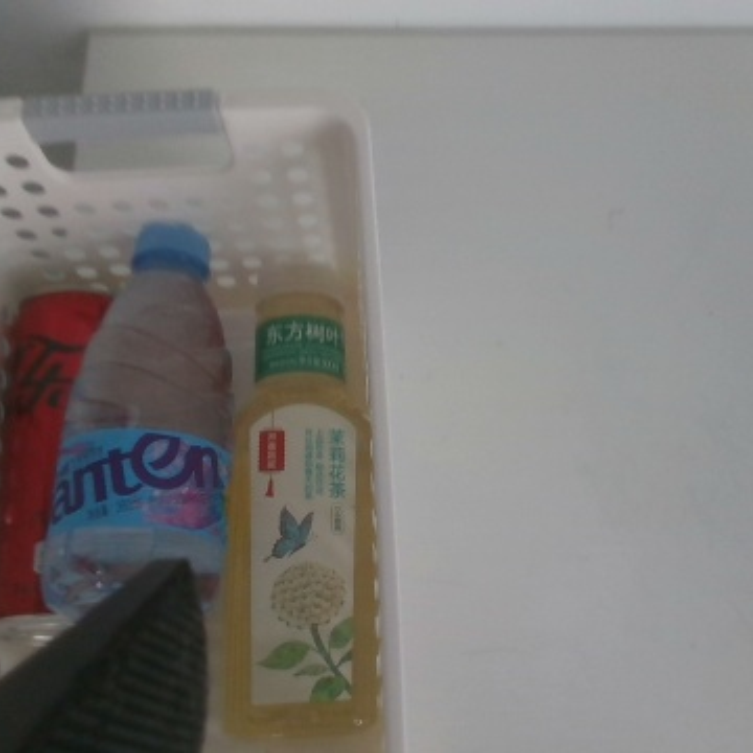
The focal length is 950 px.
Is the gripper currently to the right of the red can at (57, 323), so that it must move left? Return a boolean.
true

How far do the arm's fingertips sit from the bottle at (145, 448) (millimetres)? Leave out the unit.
244

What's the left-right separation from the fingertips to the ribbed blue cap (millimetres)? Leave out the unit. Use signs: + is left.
+124

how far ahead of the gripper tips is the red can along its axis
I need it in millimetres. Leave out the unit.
288

